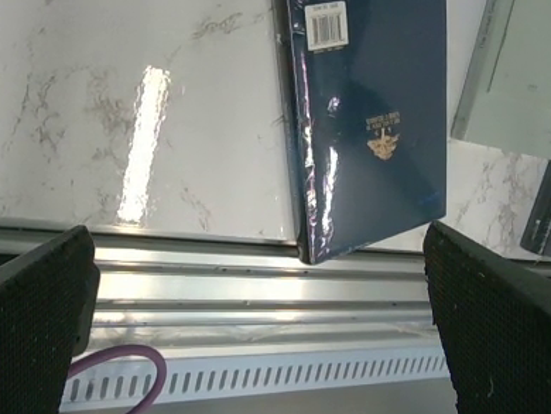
<question>Of the two, the point at (10, 33) and the point at (71, 345), which one is farther back? Reply in plain English.</question>
<answer>Comparing the point at (10, 33) with the point at (71, 345), the object at greater depth is the point at (10, 33).</answer>
<question>The point at (379, 290) vs the point at (140, 192): is the first one nearer the camera?</question>
<answer>no</answer>
<question>How far into the scene is the point at (506, 43), counting from the camera, in centimetres? Reply in plain English.</question>
<answer>From the look of it, the point at (506, 43) is 49.3 cm from the camera.</answer>
<question>I'm trying to tell which is farther from the camera, the point at (536, 110) or the point at (488, 264). Reply in plain English.</question>
<answer>Of the point at (536, 110) and the point at (488, 264), the more remote from the camera is the point at (536, 110).</answer>
<question>What's the spatial distance between the point at (10, 33) and the point at (536, 110), in centimetres? Reply in plain English.</question>
<answer>Measured in 3D, the distance from the point at (10, 33) to the point at (536, 110) is 46.8 cm.</answer>
<question>How far does the point at (140, 192) sit from the point at (488, 264), in centimetres? Reply in plain English.</question>
<answer>The actual distance between the point at (488, 264) and the point at (140, 192) is close to 31.2 cm.</answer>
